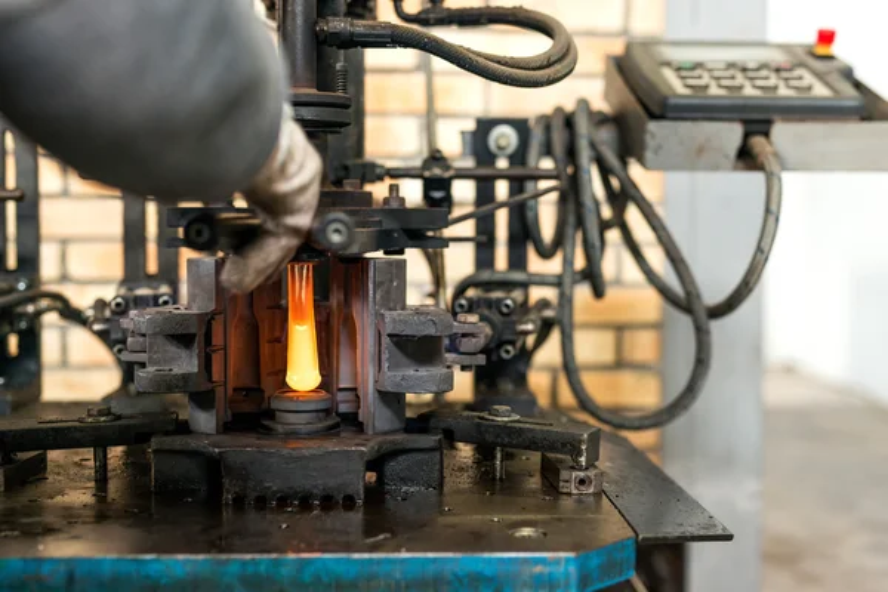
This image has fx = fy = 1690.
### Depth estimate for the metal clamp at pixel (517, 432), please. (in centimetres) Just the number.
185.5

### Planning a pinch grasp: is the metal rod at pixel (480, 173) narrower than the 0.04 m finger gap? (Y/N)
Y

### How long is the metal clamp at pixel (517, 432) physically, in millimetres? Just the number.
200

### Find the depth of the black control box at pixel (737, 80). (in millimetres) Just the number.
2206

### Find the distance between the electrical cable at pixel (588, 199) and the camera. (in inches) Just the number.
85.4

